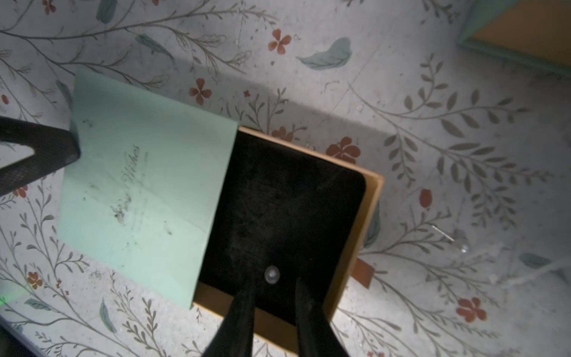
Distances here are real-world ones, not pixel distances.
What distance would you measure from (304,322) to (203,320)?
0.360 feet

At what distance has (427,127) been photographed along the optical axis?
0.103 metres

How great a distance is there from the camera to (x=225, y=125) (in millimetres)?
87

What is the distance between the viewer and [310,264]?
10.4cm

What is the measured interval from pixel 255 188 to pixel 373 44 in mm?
93

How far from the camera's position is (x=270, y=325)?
103 mm

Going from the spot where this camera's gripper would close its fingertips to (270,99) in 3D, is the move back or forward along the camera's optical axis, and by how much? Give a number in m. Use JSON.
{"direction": "forward", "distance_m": 0.022}

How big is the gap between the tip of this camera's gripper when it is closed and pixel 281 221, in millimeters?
30

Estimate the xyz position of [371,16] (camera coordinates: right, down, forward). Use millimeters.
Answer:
(49, -76, 103)

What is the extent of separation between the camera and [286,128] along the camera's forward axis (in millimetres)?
117

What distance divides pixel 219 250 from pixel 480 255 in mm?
140

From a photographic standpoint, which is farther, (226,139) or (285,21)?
(285,21)

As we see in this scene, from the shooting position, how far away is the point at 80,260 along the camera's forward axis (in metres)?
0.160

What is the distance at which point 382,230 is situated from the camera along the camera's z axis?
0.370ft

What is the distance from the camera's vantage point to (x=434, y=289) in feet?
0.364

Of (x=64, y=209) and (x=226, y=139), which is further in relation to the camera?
(x=64, y=209)

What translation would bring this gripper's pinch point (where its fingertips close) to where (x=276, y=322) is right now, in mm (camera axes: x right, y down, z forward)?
(-1, 22, 10)

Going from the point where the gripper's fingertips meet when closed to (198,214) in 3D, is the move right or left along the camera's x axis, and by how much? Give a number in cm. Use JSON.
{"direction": "left", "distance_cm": 3.7}

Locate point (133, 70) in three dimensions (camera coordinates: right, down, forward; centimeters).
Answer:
(-9.5, -6.4, 13.2)

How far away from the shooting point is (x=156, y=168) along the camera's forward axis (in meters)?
0.096

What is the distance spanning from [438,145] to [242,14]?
0.126 meters

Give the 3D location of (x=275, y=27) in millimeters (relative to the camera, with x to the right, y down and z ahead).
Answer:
(-1, -77, 112)

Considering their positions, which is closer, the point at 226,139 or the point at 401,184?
the point at 226,139

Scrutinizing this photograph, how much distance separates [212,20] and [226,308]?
0.151m

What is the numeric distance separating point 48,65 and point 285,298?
22.3cm
